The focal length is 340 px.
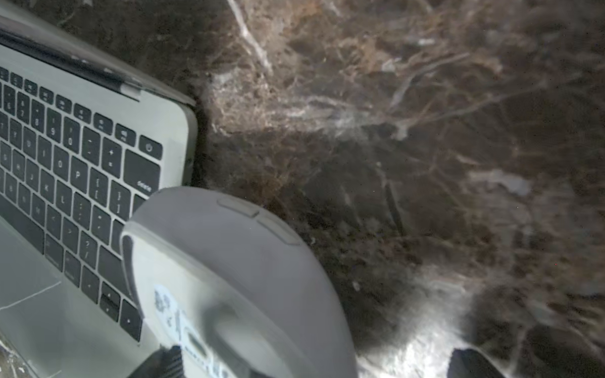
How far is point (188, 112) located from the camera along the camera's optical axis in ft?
0.47

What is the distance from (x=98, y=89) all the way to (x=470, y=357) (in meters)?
0.19

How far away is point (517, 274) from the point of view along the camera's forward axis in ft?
0.32

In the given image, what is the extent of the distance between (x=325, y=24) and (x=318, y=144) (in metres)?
0.04

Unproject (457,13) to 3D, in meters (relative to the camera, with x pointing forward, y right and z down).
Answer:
(0.095, 0.045, -0.047)

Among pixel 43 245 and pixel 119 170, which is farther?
pixel 43 245

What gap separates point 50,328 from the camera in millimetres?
234

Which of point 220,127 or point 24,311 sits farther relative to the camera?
point 24,311

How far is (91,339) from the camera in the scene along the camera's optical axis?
0.21 meters

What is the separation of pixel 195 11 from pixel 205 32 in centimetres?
1.0

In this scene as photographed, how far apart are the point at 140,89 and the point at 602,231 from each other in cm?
17.5

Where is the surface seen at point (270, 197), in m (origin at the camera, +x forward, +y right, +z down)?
(0.137, -0.013, 0.003)

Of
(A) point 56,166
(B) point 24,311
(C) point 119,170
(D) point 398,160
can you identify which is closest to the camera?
(D) point 398,160

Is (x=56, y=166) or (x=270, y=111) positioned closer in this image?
(x=270, y=111)

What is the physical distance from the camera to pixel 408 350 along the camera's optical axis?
117mm

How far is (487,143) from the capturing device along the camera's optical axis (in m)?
0.10

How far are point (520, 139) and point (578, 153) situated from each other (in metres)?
0.01

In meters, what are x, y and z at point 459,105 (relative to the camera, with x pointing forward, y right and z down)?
(0.098, 0.046, -0.023)

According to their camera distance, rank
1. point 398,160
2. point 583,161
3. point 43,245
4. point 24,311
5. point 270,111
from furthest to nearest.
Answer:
1. point 24,311
2. point 43,245
3. point 270,111
4. point 398,160
5. point 583,161

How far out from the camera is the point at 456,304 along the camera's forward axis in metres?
0.11

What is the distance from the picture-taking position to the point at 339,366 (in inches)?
3.69

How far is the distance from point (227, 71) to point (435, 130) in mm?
87

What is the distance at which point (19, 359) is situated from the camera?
29.2 centimetres
